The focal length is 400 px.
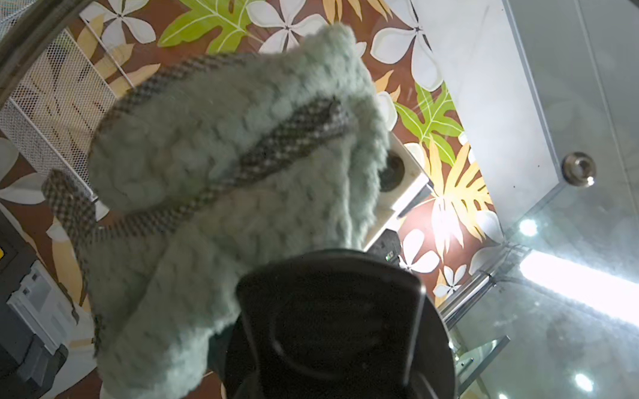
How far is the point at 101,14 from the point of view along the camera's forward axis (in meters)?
0.604

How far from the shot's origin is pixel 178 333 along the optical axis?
0.472 feet

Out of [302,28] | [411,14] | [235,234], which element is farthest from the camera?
[411,14]

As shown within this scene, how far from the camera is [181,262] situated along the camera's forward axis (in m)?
0.142

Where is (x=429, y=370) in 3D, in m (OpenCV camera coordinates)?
(0.025, 0.036, 0.094)

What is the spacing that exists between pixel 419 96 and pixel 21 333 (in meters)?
0.711

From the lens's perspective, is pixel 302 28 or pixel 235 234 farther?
pixel 302 28

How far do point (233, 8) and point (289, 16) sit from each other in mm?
97

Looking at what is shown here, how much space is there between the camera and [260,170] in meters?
0.140

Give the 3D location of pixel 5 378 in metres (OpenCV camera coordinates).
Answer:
(-0.330, 0.174, 0.457)

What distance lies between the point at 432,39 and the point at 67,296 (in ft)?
2.515

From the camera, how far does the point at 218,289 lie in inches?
5.43

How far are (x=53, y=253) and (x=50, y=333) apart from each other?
16.0cm

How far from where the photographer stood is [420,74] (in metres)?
0.794

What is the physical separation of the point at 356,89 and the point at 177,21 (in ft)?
1.953

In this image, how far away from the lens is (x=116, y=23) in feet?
2.011

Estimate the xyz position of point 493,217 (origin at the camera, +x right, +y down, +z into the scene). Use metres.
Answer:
(0.402, 0.036, 0.913)

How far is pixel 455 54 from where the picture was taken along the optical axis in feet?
2.681

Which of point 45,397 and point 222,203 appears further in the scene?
point 45,397

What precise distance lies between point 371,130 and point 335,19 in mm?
644

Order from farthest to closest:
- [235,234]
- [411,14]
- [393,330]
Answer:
[411,14]
[235,234]
[393,330]

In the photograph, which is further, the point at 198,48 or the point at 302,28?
the point at 302,28

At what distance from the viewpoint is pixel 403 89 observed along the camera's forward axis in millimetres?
785
